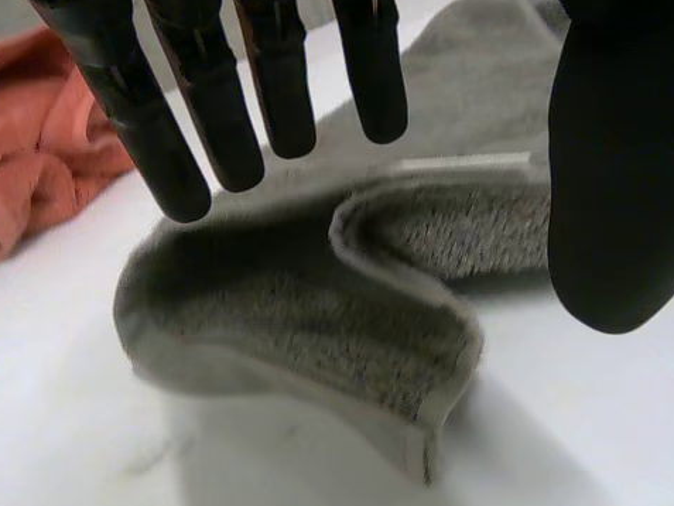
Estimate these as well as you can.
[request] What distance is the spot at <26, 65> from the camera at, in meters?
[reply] 0.436
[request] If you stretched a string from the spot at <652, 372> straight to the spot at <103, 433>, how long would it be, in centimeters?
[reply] 19.5
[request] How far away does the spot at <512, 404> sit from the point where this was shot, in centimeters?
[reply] 16.3
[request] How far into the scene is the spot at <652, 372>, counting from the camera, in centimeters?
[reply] 15.6
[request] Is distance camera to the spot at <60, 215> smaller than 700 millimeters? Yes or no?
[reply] Yes.
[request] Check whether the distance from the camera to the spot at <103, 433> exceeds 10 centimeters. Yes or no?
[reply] Yes.
